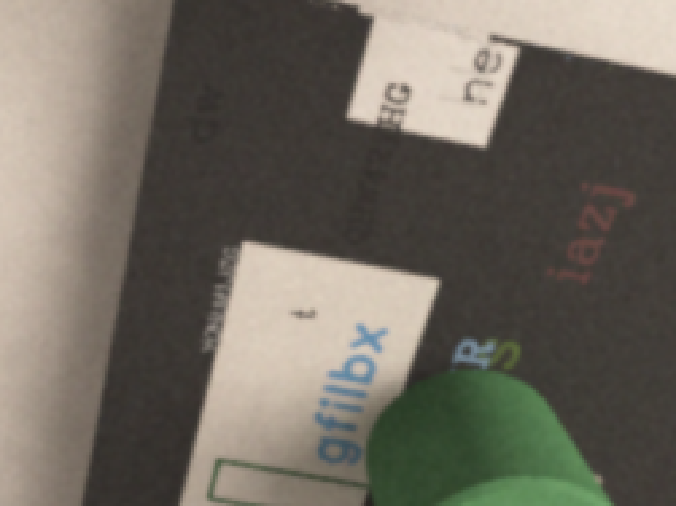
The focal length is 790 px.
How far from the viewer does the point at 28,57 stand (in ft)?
0.51

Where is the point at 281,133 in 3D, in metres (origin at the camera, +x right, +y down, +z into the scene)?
(-0.011, -0.023, 0.149)

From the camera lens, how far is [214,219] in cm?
15.5

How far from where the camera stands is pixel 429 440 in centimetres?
15.8

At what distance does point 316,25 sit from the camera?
14.2 cm

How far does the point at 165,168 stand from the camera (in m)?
0.15

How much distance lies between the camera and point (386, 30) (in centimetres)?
14.4

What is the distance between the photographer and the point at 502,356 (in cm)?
17.6

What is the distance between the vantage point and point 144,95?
0.528 ft

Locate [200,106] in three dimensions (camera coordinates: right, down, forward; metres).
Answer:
(-0.026, -0.028, 0.145)
